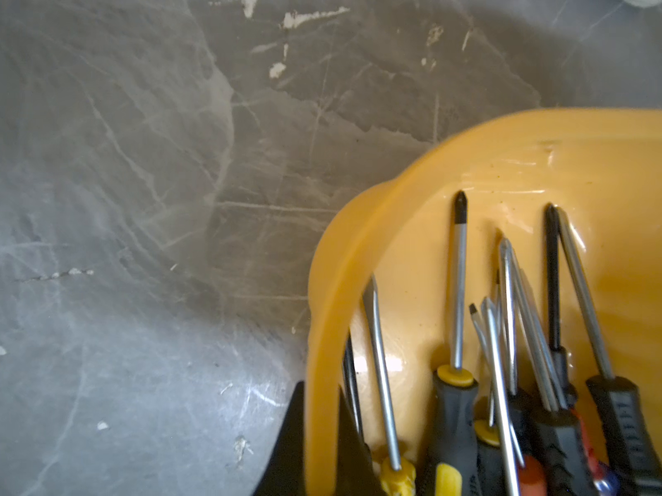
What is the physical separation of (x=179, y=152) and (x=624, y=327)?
220 millimetres

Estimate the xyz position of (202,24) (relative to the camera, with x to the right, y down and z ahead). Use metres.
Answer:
(-0.050, -0.081, 0.102)

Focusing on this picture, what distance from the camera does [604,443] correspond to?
0.145m

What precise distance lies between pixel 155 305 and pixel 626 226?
21.6cm

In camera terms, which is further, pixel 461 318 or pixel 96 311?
pixel 461 318

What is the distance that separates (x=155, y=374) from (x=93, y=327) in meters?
0.031

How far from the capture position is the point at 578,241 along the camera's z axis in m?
0.147

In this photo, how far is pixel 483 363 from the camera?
14.1 centimetres

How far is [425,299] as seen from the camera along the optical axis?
133 millimetres

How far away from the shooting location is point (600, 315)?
151 millimetres

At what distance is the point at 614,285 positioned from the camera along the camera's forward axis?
14.8 centimetres

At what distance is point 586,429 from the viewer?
5.89 inches

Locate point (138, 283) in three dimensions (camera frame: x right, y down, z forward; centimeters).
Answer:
(-7.9, 1.4, 10.9)

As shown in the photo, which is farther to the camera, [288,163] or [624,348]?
[624,348]

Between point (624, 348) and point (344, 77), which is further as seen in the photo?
point (624, 348)

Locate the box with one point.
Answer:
[559,163]

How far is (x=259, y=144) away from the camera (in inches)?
4.41

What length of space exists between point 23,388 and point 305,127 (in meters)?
0.151
